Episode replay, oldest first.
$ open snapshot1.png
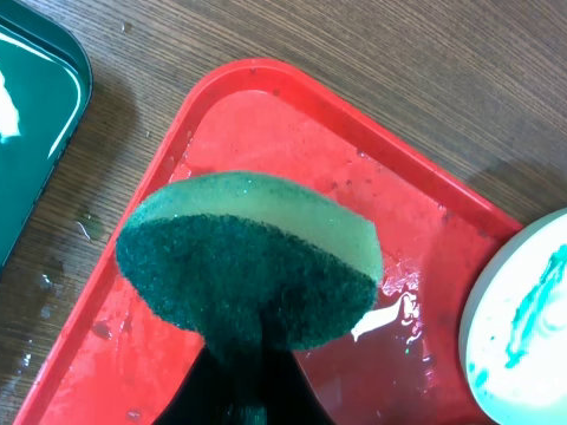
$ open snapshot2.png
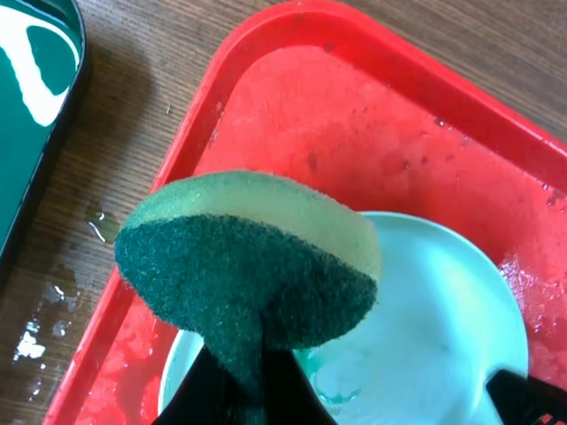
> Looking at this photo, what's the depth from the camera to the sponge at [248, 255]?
I'd say 2.7 inches.
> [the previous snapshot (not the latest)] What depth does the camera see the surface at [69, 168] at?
Around 7.8 inches.
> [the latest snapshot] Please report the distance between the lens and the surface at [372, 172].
It's about 7.6 inches away.
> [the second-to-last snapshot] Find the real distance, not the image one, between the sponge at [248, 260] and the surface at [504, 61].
Around 11.3 inches, point to point.
